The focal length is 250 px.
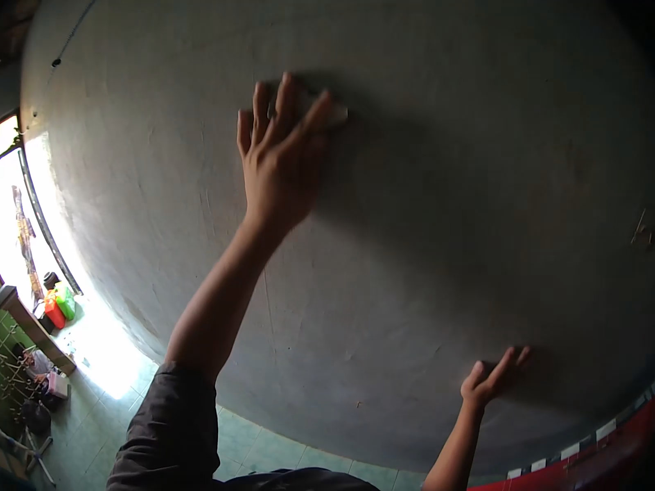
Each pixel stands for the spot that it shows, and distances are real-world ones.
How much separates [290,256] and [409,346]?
0.819 ft

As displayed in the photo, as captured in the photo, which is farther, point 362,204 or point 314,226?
point 314,226

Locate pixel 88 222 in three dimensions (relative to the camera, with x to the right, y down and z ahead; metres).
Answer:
(-0.896, -0.100, 0.627)

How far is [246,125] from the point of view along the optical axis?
0.257 meters

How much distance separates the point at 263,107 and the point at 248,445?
1.610 meters

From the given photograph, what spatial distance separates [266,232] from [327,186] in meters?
0.085

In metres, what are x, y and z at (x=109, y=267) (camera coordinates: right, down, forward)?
(-0.904, 0.082, 0.754)

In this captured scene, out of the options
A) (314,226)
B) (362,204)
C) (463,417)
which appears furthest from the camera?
(463,417)

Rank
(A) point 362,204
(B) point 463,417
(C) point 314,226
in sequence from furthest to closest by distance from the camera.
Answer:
(B) point 463,417 > (C) point 314,226 > (A) point 362,204

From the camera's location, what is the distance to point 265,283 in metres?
0.419

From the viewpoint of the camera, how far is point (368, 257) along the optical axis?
323 mm

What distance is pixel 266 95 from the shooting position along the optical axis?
0.761ft

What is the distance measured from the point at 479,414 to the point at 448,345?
197 millimetres

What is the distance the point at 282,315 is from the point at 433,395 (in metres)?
0.381

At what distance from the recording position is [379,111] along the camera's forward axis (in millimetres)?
216

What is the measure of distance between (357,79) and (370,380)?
0.542 meters

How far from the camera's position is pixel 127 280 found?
28.40 inches

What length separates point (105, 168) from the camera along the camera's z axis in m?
0.418

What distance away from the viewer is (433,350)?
37.6cm

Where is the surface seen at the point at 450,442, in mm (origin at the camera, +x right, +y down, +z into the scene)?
(256, 387, 341)

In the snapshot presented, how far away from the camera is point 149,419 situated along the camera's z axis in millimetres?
173

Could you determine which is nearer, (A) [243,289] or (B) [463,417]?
(A) [243,289]

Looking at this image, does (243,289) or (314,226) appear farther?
(314,226)
